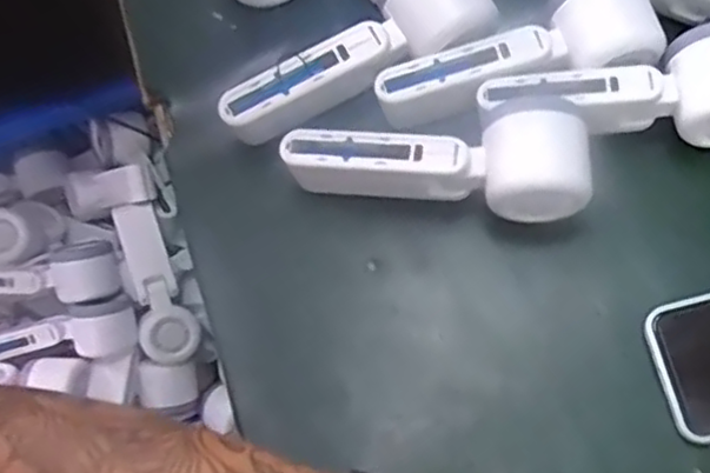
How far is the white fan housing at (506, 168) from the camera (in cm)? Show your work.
Edges: (294, 179), (589, 146)
Real size ≈ 16.4 cm
Size in pixels = √((589 - 294)² + (179 - 146)²) = 297 px
Focal length ≈ 780 px
Depth = focal length · real size / size in pixels = 780 · 16.4 / 297 = 43.1 cm
